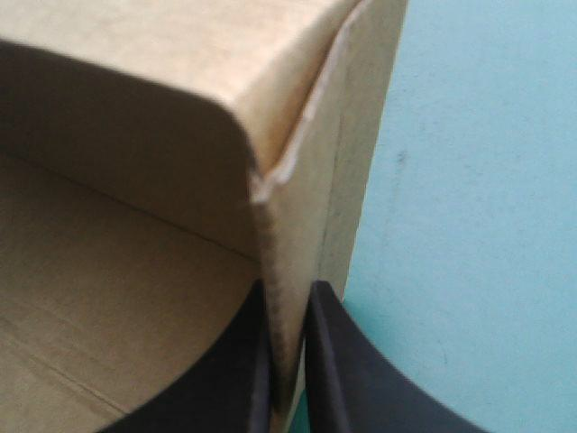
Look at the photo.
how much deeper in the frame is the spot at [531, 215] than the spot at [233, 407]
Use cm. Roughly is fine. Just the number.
18
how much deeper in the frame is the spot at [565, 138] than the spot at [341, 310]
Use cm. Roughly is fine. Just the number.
16
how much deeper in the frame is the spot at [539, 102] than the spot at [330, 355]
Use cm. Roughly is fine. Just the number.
20
